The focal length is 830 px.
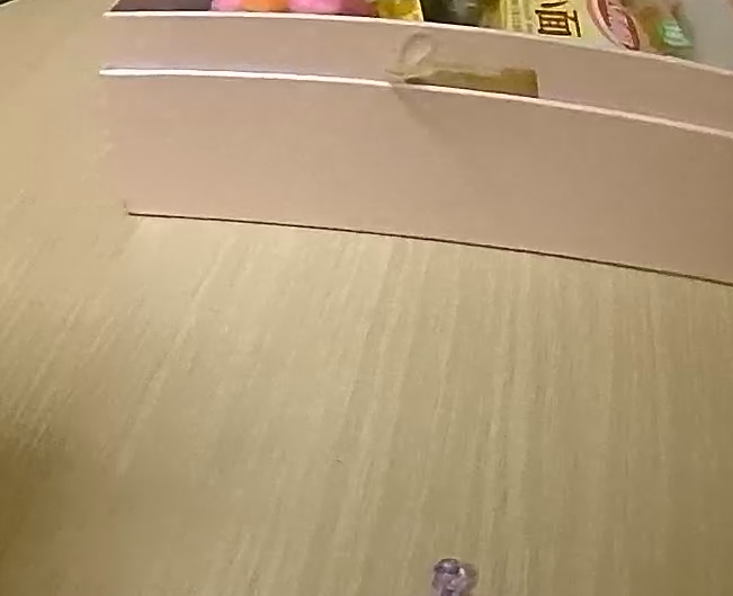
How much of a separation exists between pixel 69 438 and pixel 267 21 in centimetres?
11.7

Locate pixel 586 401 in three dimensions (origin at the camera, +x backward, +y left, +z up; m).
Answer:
(-0.205, -0.055, -0.025)

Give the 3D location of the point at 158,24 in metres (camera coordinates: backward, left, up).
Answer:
(-0.216, 0.055, 0.076)

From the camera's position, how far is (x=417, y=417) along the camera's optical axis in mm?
200

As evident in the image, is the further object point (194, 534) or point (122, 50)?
point (122, 50)

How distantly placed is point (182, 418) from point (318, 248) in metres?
0.071

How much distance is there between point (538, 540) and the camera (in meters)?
0.175

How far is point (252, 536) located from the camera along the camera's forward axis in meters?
0.175

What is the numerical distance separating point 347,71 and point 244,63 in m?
0.027

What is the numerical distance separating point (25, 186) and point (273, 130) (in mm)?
100

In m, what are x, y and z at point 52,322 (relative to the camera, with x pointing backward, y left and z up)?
(-0.223, 0.087, -0.005)

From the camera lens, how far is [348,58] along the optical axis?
0.215 meters

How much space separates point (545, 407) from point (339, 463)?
5.3cm

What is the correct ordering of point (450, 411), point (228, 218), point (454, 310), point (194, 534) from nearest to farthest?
point (194, 534) → point (450, 411) → point (454, 310) → point (228, 218)

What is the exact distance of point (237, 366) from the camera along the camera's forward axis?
21.1 centimetres

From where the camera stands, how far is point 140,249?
246 mm

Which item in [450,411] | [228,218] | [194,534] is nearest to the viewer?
[194,534]

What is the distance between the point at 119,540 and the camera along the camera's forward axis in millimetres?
173

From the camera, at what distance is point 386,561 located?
0.171m

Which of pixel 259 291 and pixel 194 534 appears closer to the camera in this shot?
pixel 194 534

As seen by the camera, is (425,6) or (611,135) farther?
(425,6)

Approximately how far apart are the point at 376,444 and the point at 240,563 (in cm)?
4.4

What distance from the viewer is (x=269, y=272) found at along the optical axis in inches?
9.37
